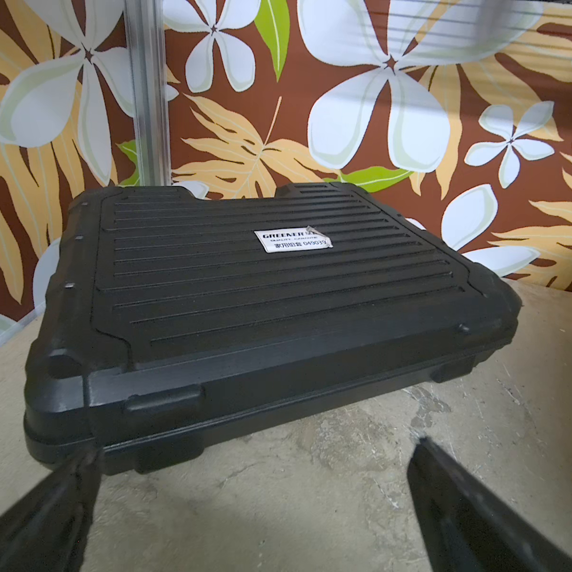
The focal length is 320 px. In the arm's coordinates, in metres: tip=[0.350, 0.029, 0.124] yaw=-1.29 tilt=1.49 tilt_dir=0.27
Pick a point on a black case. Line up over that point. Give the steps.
Black case: at (203, 340)
Going straight down, the gripper lands: below the image
Gap right in the image ≈ -0.030 m
Gap up in the image ≈ 0.088 m
Image right, in the arm's axes = (cos(yaw), sin(yaw)) = (cos(-1.29), sin(-1.29)) = (0.277, -0.961)
Image up, in the arm's axes = (-sin(yaw), cos(yaw)) = (0.961, 0.277)
Move = gap right × image right + gap up × image up = -0.030 × (0.277, -0.961) + 0.088 × (0.961, 0.277) = (0.076, 0.053) m
Target = tip + move = (0.350, 0.029) + (0.076, 0.053) = (0.426, 0.082) m
Length of the move = √(0.076² + 0.053²) = 0.093 m
Already lined up (within 0.02 m)? 0.093 ≥ 0.02, so no
